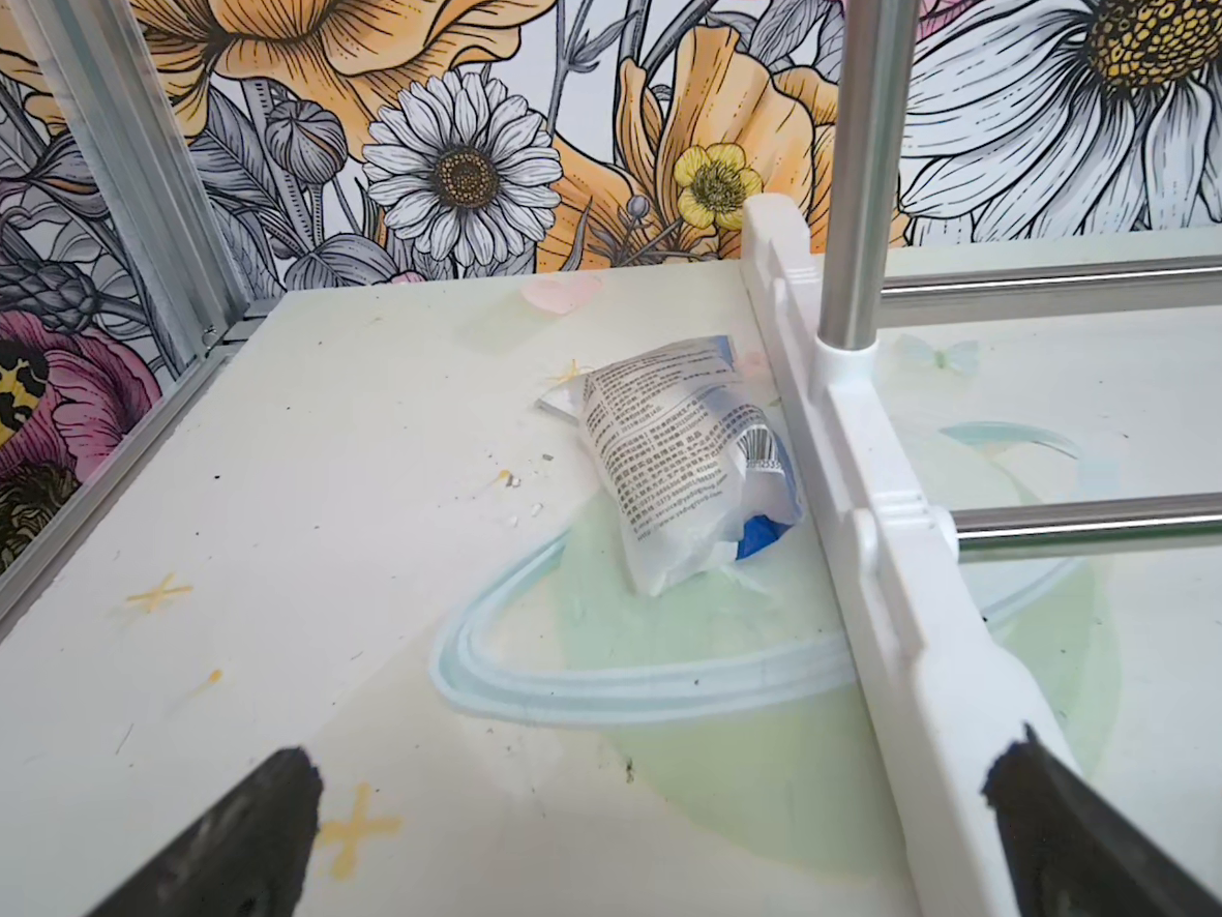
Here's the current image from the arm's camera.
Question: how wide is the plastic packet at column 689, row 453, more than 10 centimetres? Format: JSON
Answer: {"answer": false}

